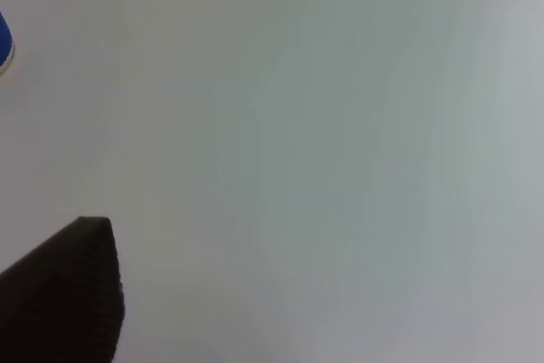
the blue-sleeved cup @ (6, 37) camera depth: 15.6 inches
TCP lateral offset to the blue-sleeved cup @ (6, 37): Left by 7.8 inches
